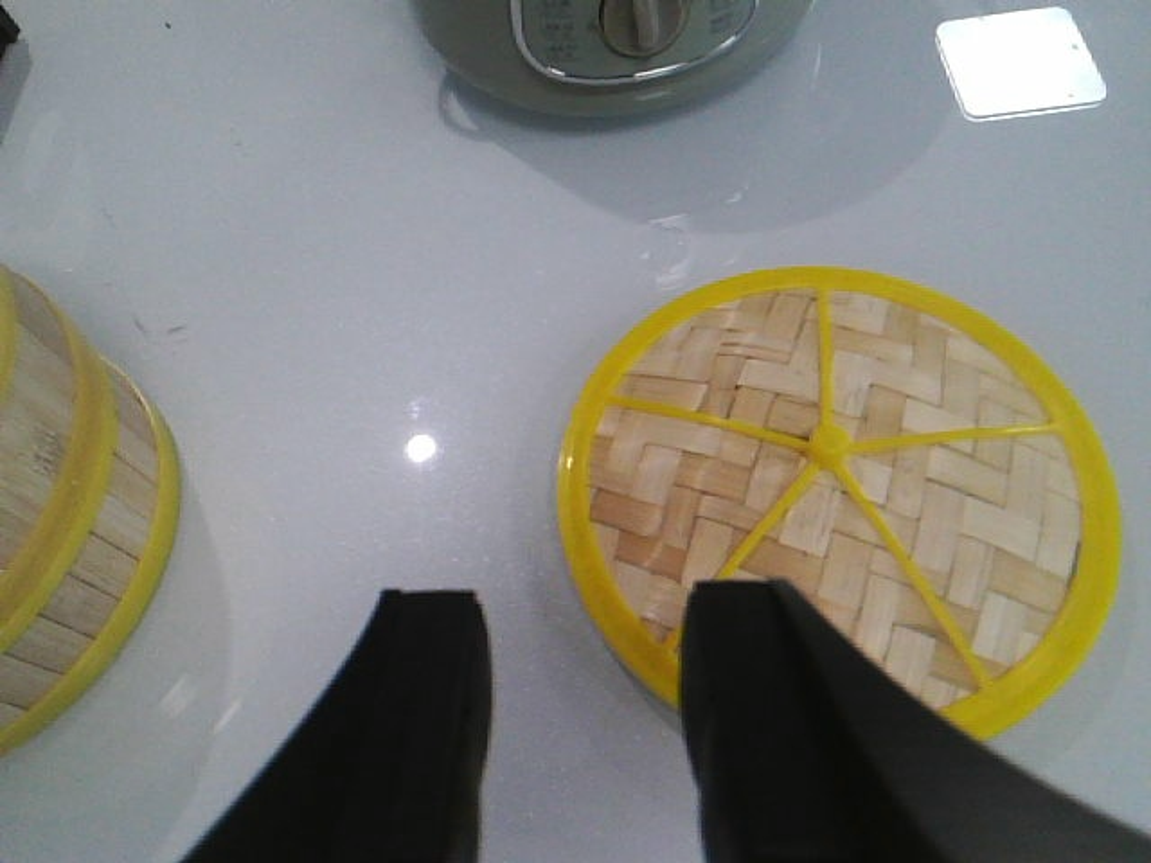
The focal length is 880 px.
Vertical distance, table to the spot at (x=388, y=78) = 0 mm
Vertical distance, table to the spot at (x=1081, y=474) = 22 mm
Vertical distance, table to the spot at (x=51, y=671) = 29 mm
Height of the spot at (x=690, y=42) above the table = 65 mm
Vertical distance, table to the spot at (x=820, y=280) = 21 mm
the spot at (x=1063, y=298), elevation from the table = 0 mm
